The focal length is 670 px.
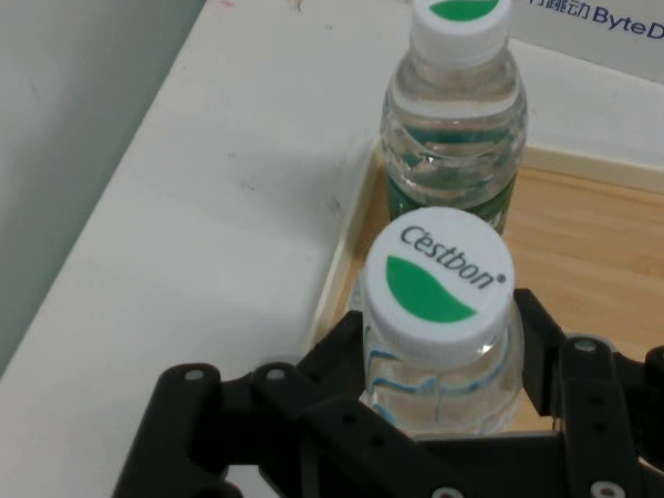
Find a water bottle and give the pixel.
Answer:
(438, 342)

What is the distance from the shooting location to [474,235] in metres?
0.163

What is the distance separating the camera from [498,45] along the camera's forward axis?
220 millimetres

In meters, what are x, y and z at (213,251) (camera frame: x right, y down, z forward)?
(-0.071, 0.002, 0.401)

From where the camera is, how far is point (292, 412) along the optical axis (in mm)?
126

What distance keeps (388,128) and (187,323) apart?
180mm

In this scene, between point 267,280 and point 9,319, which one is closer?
point 267,280

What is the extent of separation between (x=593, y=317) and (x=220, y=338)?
0.202 metres

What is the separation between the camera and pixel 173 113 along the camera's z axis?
44.5 cm

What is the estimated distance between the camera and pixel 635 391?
14.8 centimetres

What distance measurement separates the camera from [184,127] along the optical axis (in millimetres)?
439

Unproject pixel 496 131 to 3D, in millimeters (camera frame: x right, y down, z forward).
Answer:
(61, -44, 252)

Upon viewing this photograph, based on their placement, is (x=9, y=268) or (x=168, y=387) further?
(x=9, y=268)

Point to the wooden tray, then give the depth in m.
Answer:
(590, 231), 0.372 m

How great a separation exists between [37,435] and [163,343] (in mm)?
83

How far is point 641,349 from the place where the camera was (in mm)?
344

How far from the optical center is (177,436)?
12.1 centimetres

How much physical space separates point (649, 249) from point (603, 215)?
0.029m

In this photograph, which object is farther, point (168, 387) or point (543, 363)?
point (543, 363)
